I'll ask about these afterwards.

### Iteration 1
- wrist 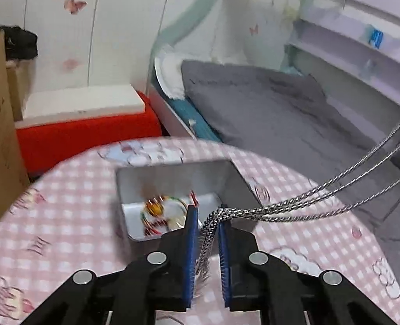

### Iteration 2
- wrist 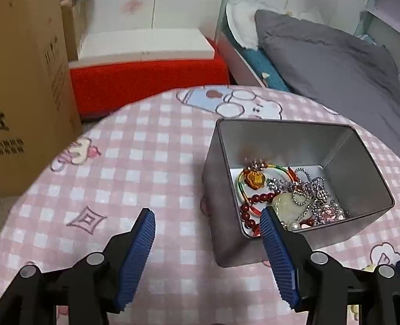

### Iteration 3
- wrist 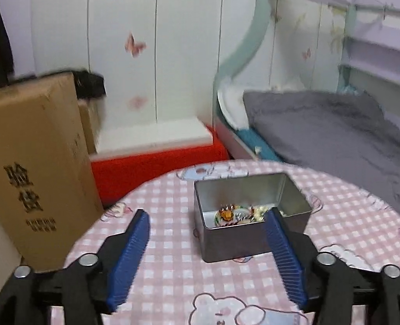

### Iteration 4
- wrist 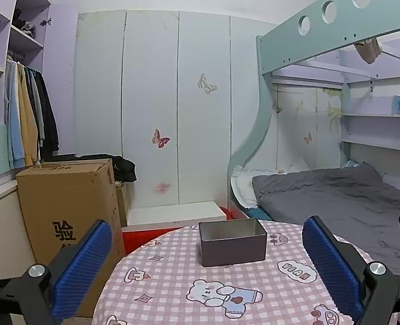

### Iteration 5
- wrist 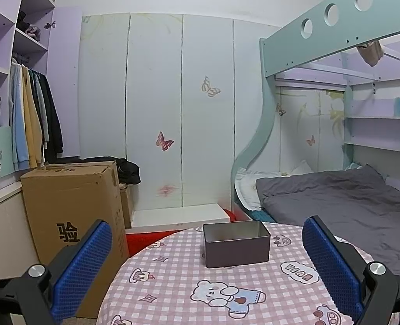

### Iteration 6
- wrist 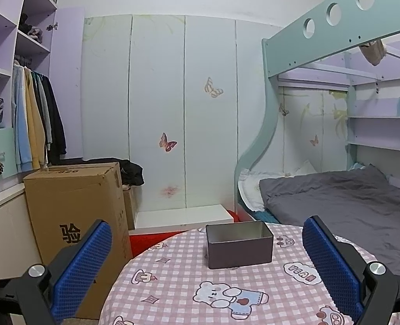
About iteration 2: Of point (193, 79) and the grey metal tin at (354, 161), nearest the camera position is the grey metal tin at (354, 161).
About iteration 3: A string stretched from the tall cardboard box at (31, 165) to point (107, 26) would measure 881 mm.
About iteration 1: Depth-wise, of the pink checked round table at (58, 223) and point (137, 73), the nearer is the pink checked round table at (58, 223).
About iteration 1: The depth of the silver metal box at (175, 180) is 293 mm.
